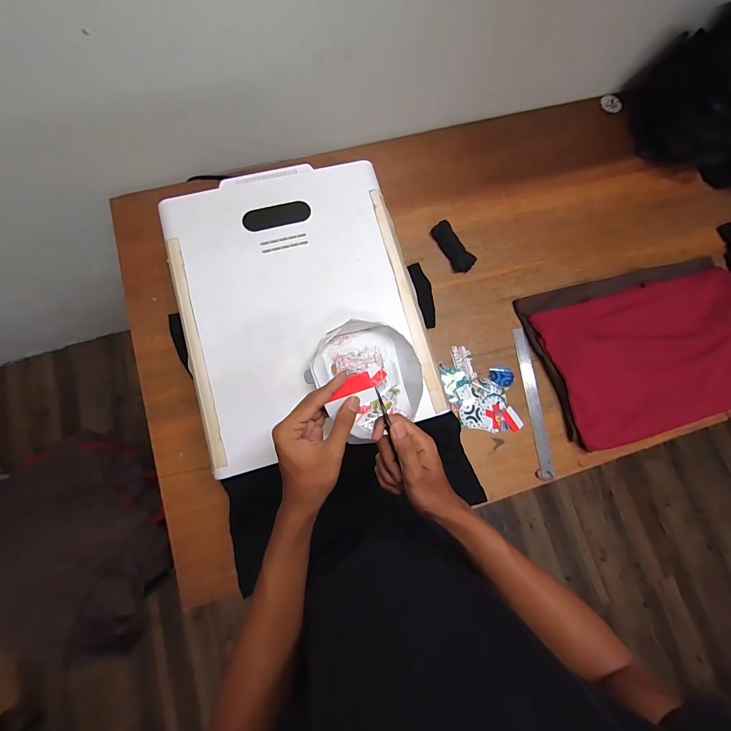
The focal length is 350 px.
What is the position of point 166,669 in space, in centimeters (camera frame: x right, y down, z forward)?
(-73.7, 112.7, 129.9)

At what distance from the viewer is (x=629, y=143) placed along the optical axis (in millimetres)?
946

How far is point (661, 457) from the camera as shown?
159.5 cm

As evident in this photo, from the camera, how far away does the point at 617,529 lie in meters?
1.531

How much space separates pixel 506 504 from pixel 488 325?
3.348 feet

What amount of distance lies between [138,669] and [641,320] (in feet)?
6.430

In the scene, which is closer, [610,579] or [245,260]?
[245,260]

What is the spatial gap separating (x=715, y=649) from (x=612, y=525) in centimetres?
61.0

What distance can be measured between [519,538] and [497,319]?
3.671 feet

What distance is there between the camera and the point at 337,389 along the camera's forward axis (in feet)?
1.265

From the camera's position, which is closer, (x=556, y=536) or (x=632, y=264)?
(x=632, y=264)

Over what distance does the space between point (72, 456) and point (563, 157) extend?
4.822 ft

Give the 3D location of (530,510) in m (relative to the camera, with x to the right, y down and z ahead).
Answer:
(0.704, 0.621, 1.500)

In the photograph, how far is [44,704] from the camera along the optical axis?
4.039 ft

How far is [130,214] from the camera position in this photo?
0.811m

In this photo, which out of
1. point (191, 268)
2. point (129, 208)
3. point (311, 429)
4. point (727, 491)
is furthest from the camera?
point (727, 491)

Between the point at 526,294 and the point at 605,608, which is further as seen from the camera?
the point at 605,608

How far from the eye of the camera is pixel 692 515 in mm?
1579

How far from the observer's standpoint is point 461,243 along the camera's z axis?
826mm

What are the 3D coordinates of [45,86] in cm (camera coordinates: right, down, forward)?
(-100.3, -87.5, 109.9)

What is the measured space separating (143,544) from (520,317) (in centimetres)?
102.4

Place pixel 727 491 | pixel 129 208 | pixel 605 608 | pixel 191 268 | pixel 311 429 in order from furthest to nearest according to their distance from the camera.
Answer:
pixel 727 491 → pixel 605 608 → pixel 129 208 → pixel 191 268 → pixel 311 429

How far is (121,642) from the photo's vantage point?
82.8 cm
